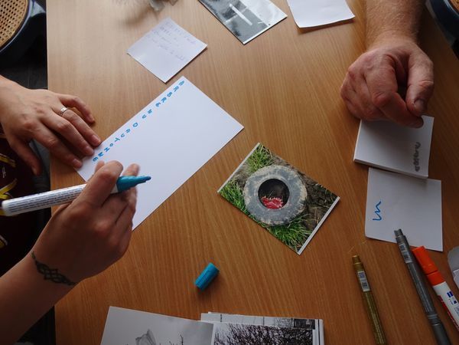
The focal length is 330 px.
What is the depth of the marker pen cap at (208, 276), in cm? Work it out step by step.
Edges: (215, 266), (197, 288)
Actual size ≈ 5.1 cm
Size in pixels = sqrt((215 - 197)^2 + (288 - 266)^2) = 28 px
Distance = focal length * actual size / size in pixels = 330 * 5.1 / 28 = 60.1 cm
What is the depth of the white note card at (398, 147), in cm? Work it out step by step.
Edges: (354, 148), (430, 148)
Actual size ≈ 15.6 cm
Size in pixels = 430 - 354 = 76 px
Distance = focal length * actual size / size in pixels = 330 * 15.6 / 76 = 67.7 cm
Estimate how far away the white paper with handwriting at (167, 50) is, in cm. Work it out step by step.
Edges: (145, 68), (187, 31)
Actual size ≈ 13.4 cm
Size in pixels = sqrt((187 - 145)^2 + (68 - 31)^2) = 56 px
Distance = focal length * actual size / size in pixels = 330 * 13.4 / 56 = 79.0 cm
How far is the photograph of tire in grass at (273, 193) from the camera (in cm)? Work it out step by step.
Edges: (238, 166), (320, 227)
Actual size ≈ 19.8 cm
Size in pixels = sqrt((320 - 238)^2 + (227 - 166)^2) = 102 px
Distance = focal length * actual size / size in pixels = 330 * 19.8 / 102 = 64.1 cm
